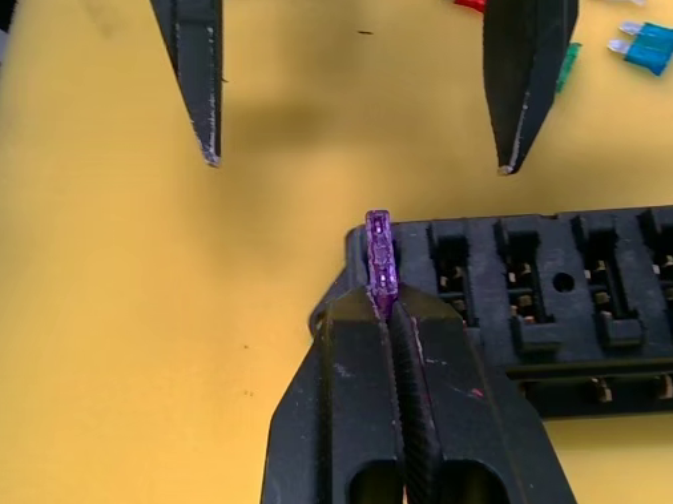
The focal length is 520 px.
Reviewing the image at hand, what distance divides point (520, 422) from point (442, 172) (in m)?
0.101

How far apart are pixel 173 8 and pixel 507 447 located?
0.355 feet

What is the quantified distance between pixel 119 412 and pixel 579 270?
0.384ft

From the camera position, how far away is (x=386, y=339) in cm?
7.5

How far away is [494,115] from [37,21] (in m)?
0.166

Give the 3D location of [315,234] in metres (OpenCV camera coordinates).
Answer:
(-0.006, -0.005, 0.149)

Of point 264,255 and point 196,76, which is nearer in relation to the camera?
point 196,76

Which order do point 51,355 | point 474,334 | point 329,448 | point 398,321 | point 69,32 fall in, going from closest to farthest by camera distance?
point 329,448, point 398,321, point 474,334, point 51,355, point 69,32

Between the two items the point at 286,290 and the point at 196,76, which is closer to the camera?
the point at 196,76

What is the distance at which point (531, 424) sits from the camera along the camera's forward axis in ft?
0.212

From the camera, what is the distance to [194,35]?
114 mm

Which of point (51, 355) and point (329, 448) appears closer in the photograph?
point (329, 448)

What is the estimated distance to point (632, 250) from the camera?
11.5 centimetres

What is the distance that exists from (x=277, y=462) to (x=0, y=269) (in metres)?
0.128

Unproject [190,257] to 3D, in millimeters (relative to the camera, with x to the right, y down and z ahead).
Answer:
(-42, 2, 147)

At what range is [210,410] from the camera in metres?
0.130

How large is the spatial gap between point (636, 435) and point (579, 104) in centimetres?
10.0

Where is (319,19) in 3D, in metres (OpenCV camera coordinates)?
(-0.006, -0.082, 0.183)

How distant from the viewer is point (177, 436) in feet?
0.420

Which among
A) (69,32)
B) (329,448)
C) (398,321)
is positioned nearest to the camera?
(329,448)

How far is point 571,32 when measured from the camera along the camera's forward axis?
0.409 ft

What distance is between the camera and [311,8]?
185 millimetres

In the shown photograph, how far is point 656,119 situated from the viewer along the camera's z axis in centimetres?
16.1
